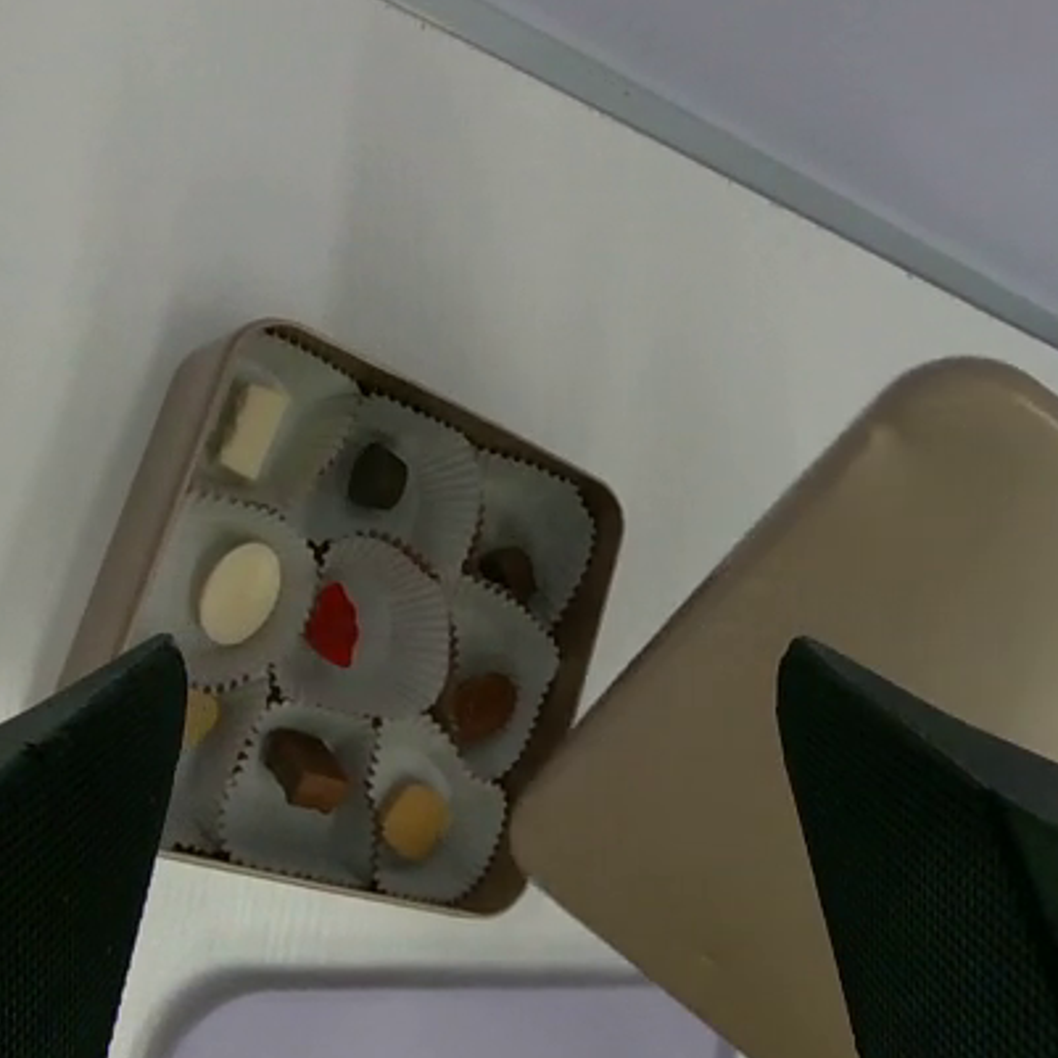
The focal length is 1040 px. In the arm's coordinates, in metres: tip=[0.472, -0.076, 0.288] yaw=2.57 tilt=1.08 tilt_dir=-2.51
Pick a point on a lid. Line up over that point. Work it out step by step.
Lid: at (972, 544)
Going straight down, the gripper lands at: (65, 652)
Offset right in the picture ≈ 0.129 m
Offset up in the picture ≈ 0.026 m
Picture right, in the arm's axes = (cos(yaw), sin(yaw)) = (cos(2.57), sin(2.57)) = (-0.841, 0.541)
Picture up, in the arm's axes = (-sin(yaw), cos(yaw)) = (-0.541, -0.841)
Move = offset right × picture right + offset up × picture up = 0.129 × (-0.841, 0.541) + 0.026 × (-0.541, -0.841) = (-0.123, 0.048) m
Goal = tip + move = (0.472, -0.076) + (-0.123, 0.048) = (0.349, -0.028) m
Length of the move = √((-0.123)² + 0.048²) = 0.132 m
Lined up to begin with (within 0.02 m)? 0.132 ≥ 0.02, so no
